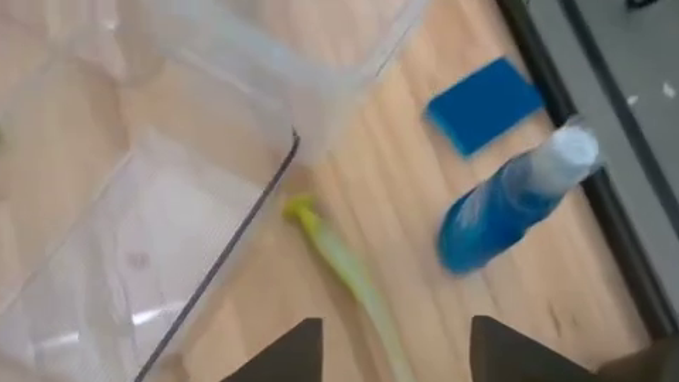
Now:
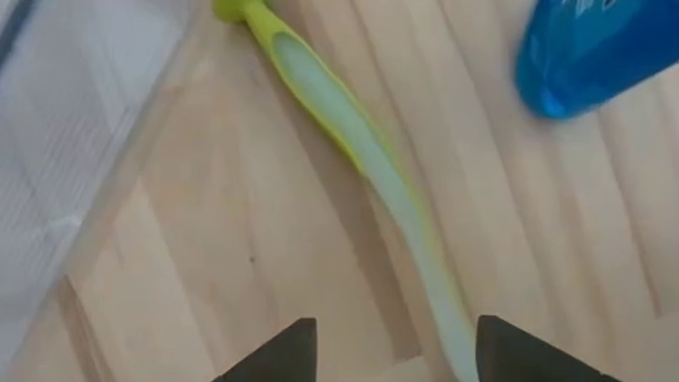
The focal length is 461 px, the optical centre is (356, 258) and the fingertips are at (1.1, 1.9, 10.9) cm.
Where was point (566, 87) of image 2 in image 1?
[461, 257]
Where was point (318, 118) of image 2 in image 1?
[335, 268]
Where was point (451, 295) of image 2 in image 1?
[405, 371]
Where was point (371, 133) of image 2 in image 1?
[363, 277]
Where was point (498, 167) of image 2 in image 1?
[429, 300]
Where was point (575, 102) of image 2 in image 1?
[466, 265]
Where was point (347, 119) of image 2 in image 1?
[350, 269]
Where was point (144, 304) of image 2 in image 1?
[224, 368]
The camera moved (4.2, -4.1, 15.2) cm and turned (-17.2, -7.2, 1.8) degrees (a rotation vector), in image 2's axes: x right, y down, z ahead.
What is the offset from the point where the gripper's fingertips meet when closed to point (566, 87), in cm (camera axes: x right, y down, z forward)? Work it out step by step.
Same point in image 1: (461, 257)
Lens distortion: small
Corrected for the turn = (461, 257) rotated by (17.2, 7.2, -1.8) degrees = (529, 106)
Parallax in x = 529 - 566 = -37 px
Pixels from centre = 529 - 356 = 173 px
Depth = (focal length * move right - pixels from centre * move ahead) / parallax = (461 * 4.2 - 173 * 15.2) / (-37) = (1936.2 - 2629.6) / (-37) = -693.4 / (-37) = 18.7 cm
Right of the camera ~ 8.6 cm
Down from the camera ~ -7.0 cm
From the fingertips = (right, down, depth) - fingertips = (8.6, -7.0, 18.7) - (1.1, 1.9, 10.9) = (7.5, -8.9, 7.8) cm
Would the fingertips close on that exact spot? no
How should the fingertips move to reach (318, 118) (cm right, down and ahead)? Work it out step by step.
Same point in image 1: (335, 268)
Lens distortion: small
Corrected for the turn = (335, 268) rotated by (17.2, 7.2, -1.8) degrees = (392, 126)
Parallax in x = 392 - 318 = 74 px
Pixels from centre = 392 - 356 = 36 px
Depth = (focal length * move right - pixels from centre * move ahead) / parallax = (461 * 4.2 - 36 * 15.2) / 74 = (1936.2 - 547.2) / 74 = 1389 / 74 = 18.8 cm
Right of the camera = (x - centre x) * depth / focal length = (318 - 356) * 18.8 / 461 = -1.5 cm
Down from the camera = (y - centre y) * depth / focal length = (118 - 258) * 18.8 / 461 = -5.7 cm
From the fingertips = (right, down, depth) - fingertips = (-1.5, -5.7, 18.8) - (1.1, 1.9, 10.9) = (-2.6, -7.6, 7.9) cm
Would the fingertips close on that exact spot? no
